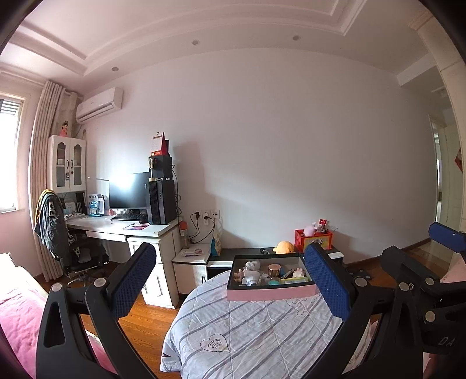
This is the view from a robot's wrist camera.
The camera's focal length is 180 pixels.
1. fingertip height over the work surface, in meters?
0.327 m.
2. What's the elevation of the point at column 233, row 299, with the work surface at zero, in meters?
0.000 m.
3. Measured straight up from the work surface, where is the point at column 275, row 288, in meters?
0.042 m.
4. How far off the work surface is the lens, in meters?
0.373 m.
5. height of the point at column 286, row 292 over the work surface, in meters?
0.025 m.
